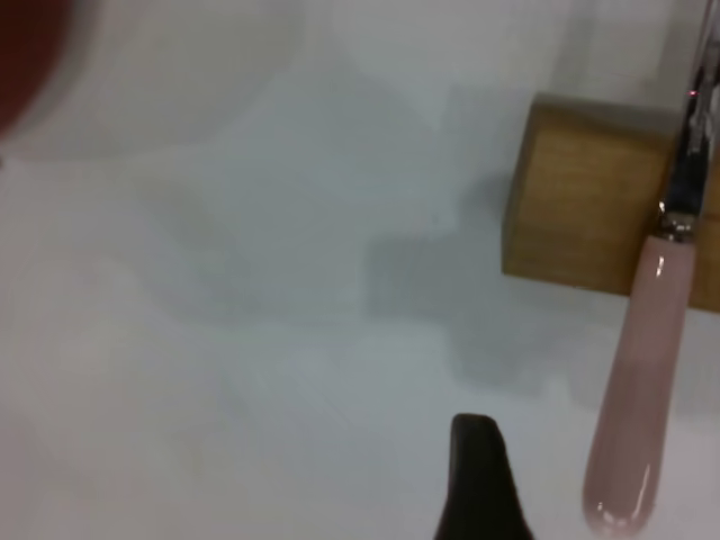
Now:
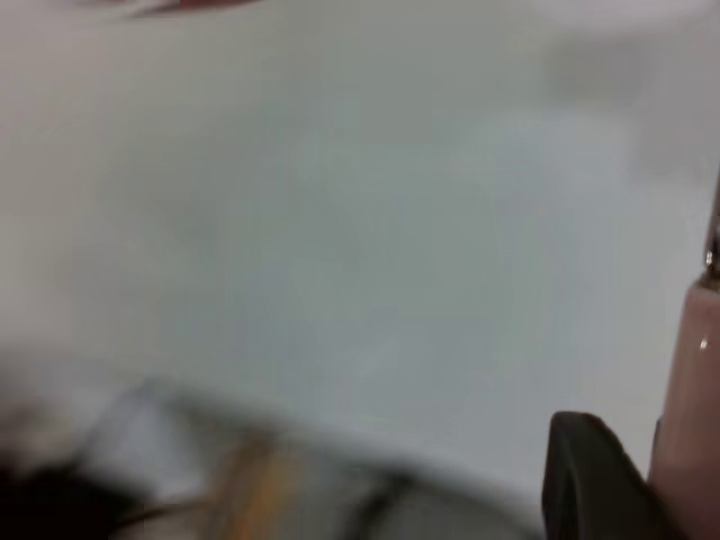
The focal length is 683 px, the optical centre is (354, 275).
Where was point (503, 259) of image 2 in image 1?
[164, 485]
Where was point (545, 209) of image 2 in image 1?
[207, 433]
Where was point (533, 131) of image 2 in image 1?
[185, 345]
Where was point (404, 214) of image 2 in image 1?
[39, 426]
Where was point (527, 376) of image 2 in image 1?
out of view
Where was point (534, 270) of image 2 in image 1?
[201, 500]
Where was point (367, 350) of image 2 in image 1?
out of view
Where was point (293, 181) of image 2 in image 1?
out of view
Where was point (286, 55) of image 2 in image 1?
out of view
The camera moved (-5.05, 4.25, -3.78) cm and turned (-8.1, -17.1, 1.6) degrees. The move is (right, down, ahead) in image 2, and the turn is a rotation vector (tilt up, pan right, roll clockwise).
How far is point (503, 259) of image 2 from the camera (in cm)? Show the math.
In image 1: (164, 485)
Lens distortion: small
Corrected for the turn = (164, 485) rotated by (8.1, 17.1, -1.6) degrees = (380, 379)
Disparity in x = 380 − 503 = -123 px
Pixels from centre = 380 − 354 = 26 px
Depth = (focal length × move right − pixels from centre × move ahead) ÷ disparity = (683 × (-5.05) − 26 × (-3.78)) ÷ (-123) = (-3449.15 − (-98.28)) ÷ (-123) = -3350.87 ÷ (-123) = 27.2 cm
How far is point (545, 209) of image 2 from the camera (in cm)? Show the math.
In image 1: (207, 433)
Lens distortion: small
Corrected for the turn = (207, 433) rotated by (8.1, 17.1, -1.6) degrees = (417, 332)
Disparity in x = 417 − 545 = -128 px
Pixels from centre = 417 − 354 = 63 px
Depth = (focal length × move right − pixels from centre × move ahead) ÷ disparity = (683 × (-5.05) − 63 × (-3.78)) ÷ (-128) = (-3449.15 − (-238.14)) ÷ (-128) = -3211.01 ÷ (-128) = 25.1 cm
